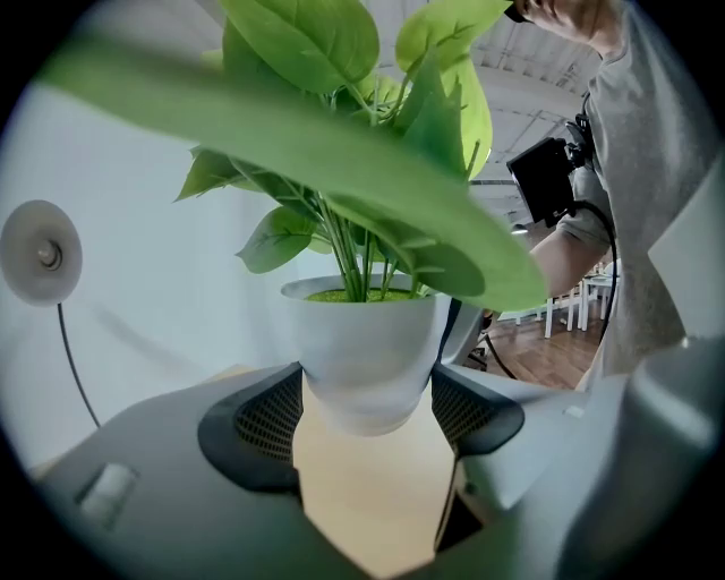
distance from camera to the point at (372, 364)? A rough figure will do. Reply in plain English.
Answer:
Measured from the camera, the point at (372, 364) is 7 centimetres away.
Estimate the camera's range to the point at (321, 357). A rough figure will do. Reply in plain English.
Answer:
Measured from the camera, the point at (321, 357) is 7 centimetres away.
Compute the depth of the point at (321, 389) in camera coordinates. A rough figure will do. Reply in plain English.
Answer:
The range from the camera to the point at (321, 389) is 8 centimetres.
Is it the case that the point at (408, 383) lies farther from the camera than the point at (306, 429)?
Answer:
No.
